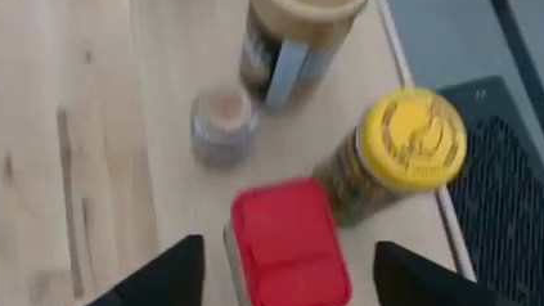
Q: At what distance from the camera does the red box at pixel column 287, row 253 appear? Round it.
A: roughly 7 inches
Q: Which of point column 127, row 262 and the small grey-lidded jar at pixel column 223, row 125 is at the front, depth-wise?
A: the small grey-lidded jar at pixel column 223, row 125
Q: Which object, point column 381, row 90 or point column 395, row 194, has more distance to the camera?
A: point column 381, row 90
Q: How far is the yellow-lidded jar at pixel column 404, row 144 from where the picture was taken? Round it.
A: roughly 7 inches
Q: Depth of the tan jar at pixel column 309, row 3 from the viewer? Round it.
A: roughly 8 inches
